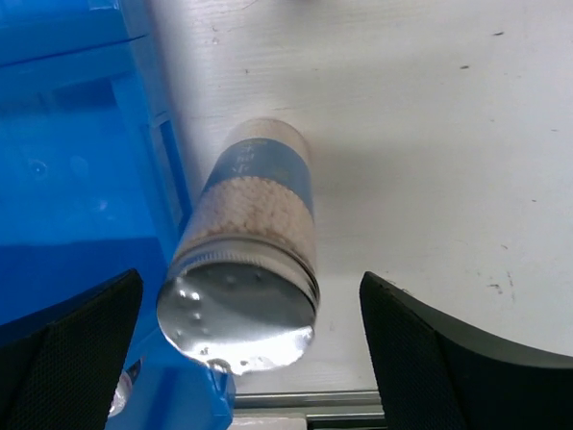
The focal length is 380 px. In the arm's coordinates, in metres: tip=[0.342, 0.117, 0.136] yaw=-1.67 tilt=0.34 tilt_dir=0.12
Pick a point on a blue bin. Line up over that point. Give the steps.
Blue bin: pixel (54, 144)
Going straight down, the gripper lands at: (249, 278)
Gap right in the image: about -0.150 m
Gap up in the image: about 0.011 m
Image right, in the arm's axes = (cos(yaw), sin(yaw)) = (cos(-1.67), sin(-1.67)) = (-0.099, -0.995)
Image up, in the arm's axes = (-sin(yaw), cos(yaw)) = (0.995, -0.099)
Move = gap right * image right + gap up * image up = -0.150 * (-0.099, -0.995) + 0.011 * (0.995, -0.099) = (0.026, 0.148) m
Target = tip + move = (0.342, 0.117) + (0.026, 0.148) = (0.368, 0.265) m
Distance to move = sqrt(0.026^2 + 0.148^2) = 0.150 m
Lined up to begin with (within 0.02 m)? 0.150 >= 0.02, so no
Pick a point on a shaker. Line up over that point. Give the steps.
Shaker: pixel (252, 240)
Going straight down, the gripper lands at: (249, 278)
Gap right in the image: about 0.002 m
Gap up in the image: about 0.026 m
Image right, in the arm's axes = (cos(yaw), sin(yaw)) = (cos(-1.67), sin(-1.67)) = (-0.099, -0.995)
Image up, in the arm's axes = (-sin(yaw), cos(yaw)) = (0.995, -0.099)
Move = gap right * image right + gap up * image up = 0.002 * (-0.099, -0.995) + 0.026 * (0.995, -0.099) = (0.026, -0.005) m
Target = tip + move = (0.342, 0.117) + (0.026, -0.005) = (0.368, 0.112) m
Distance to move = sqrt(0.026^2 + (-0.005)^2) = 0.026 m
Lined up to begin with (within 0.02 m)? 0.026 >= 0.02, so no
